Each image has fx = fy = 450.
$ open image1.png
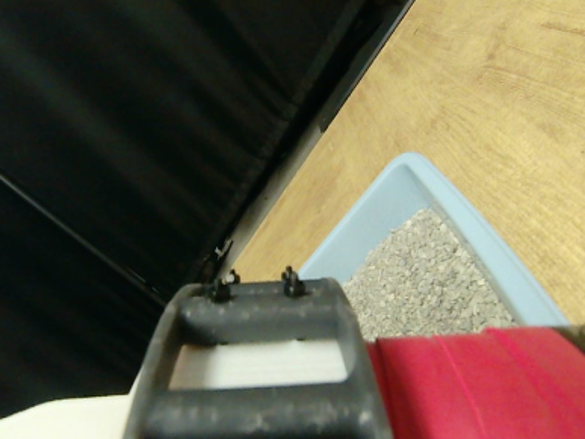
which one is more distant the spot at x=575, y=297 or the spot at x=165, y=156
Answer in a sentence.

Of the spot at x=575, y=297 and the spot at x=165, y=156, the more distant from the viewpoint is the spot at x=165, y=156.

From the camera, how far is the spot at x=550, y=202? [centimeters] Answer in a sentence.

The depth at the spot at x=550, y=202 is 21.2 cm.

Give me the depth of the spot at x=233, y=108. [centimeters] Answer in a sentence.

The estimated depth of the spot at x=233, y=108 from the camera is 65.0 cm.

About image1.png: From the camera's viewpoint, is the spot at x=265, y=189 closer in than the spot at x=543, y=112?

No.

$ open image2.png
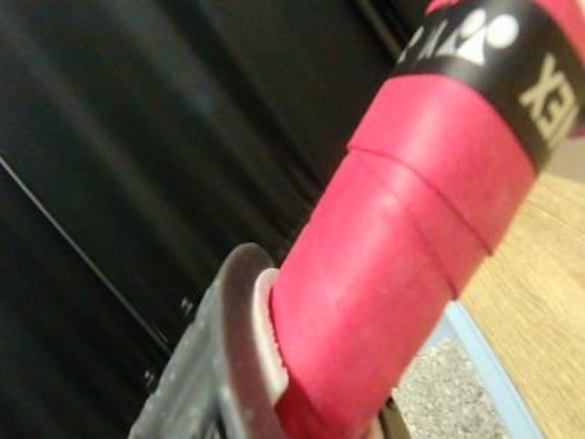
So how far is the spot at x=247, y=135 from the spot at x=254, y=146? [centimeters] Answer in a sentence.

The segment joining the spot at x=247, y=135 and the spot at x=254, y=146 has a length of 1.9 cm.

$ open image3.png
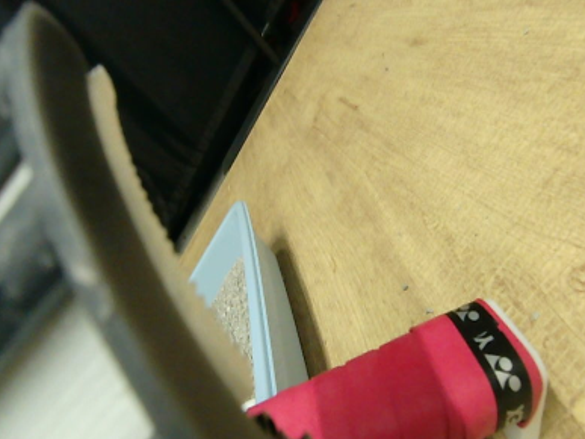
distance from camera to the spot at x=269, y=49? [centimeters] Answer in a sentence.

The distance from the camera to the spot at x=269, y=49 is 70.3 cm.

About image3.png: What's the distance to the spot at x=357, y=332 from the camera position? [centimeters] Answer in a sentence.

The depth of the spot at x=357, y=332 is 22.2 cm.

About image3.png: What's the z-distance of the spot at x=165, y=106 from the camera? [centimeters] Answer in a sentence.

From where the picture was taken, the spot at x=165, y=106 is about 71.6 cm away.

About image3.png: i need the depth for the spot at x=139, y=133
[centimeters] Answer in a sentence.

From the lens, the spot at x=139, y=133 is about 71.9 cm away.

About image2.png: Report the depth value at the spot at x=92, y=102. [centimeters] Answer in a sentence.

Seen from the camera, the spot at x=92, y=102 lies at a depth of 60.5 cm.

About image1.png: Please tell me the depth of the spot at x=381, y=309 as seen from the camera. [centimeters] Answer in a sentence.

Measured from the camera, the spot at x=381, y=309 is 26.6 cm away.

